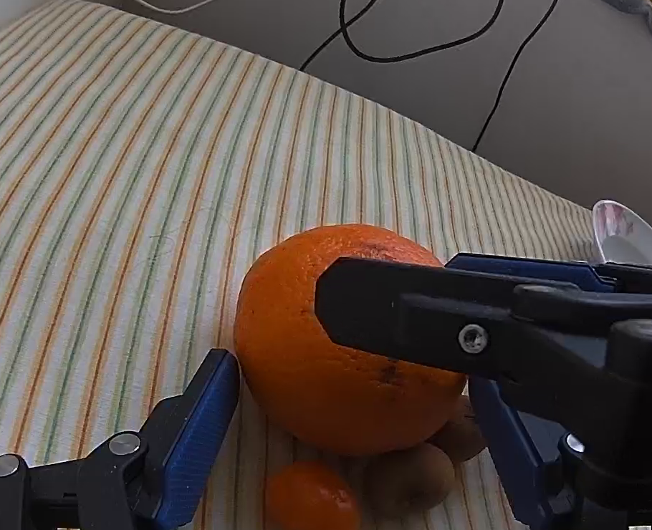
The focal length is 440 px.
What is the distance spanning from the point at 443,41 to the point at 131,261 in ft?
1.154

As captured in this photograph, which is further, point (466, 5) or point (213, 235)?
point (466, 5)

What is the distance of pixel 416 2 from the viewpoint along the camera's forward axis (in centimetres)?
33.5

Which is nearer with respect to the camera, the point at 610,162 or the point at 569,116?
the point at 569,116

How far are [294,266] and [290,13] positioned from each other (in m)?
0.330

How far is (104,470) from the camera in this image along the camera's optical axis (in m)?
0.067

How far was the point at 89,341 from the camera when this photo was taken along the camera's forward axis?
0.396 ft

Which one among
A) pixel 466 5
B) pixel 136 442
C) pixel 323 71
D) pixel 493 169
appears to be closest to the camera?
pixel 136 442

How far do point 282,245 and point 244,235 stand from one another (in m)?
0.051

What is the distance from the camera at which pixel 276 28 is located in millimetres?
365

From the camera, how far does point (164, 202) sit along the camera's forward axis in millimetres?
162

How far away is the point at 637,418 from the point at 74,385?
13.2cm

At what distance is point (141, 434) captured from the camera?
8.0 centimetres

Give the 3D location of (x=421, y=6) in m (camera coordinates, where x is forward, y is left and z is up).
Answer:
(0.338, -0.083, 0.230)

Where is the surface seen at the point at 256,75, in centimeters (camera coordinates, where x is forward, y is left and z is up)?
(23.7, 4.1, 10.9)

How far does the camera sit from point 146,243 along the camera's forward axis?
0.149 m

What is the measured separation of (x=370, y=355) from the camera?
0.340ft

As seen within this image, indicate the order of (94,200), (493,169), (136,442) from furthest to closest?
(493,169), (94,200), (136,442)

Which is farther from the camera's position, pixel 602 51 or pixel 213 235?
pixel 602 51

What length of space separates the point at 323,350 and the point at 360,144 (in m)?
0.162

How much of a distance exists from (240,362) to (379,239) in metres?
0.052

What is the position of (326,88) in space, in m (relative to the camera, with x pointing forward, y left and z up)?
(0.260, 0.001, 0.110)

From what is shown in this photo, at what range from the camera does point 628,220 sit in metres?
0.295
